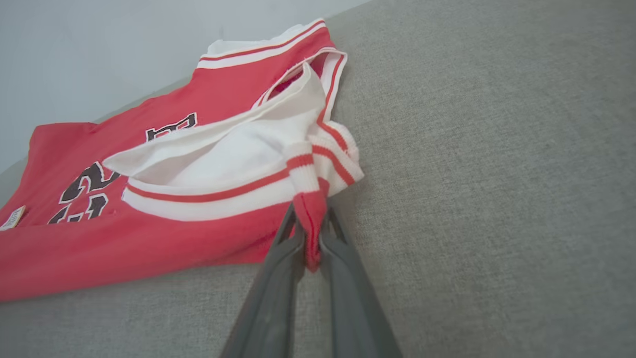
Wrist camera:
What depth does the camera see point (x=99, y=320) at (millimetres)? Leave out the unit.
154
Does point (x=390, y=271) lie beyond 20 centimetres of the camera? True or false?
False.
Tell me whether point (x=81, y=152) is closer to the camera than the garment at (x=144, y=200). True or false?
False.
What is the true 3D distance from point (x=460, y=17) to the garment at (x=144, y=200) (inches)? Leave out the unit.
11.1
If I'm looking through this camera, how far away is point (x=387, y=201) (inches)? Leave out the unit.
5.3
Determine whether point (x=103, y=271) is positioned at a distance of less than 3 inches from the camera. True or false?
False.
